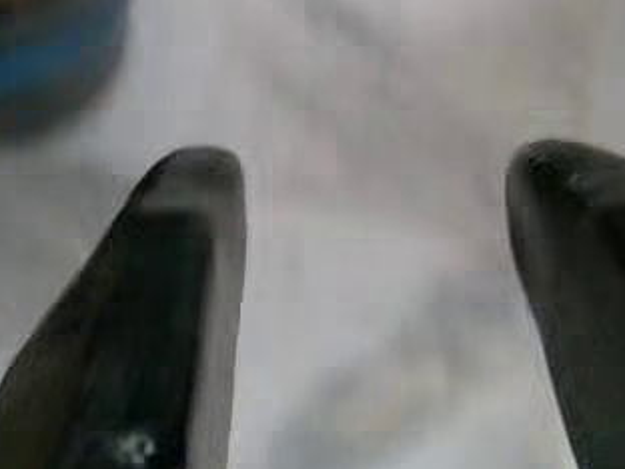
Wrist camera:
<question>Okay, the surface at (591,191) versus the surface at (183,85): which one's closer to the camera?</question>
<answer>the surface at (591,191)</answer>
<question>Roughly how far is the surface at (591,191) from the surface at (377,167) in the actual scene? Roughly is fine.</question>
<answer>0.66 m</answer>
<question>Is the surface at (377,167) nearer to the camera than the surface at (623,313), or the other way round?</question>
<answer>the surface at (623,313)</answer>
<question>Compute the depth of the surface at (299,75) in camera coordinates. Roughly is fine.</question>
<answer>0.74 m</answer>
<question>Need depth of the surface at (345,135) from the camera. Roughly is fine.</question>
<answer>0.74 m</answer>
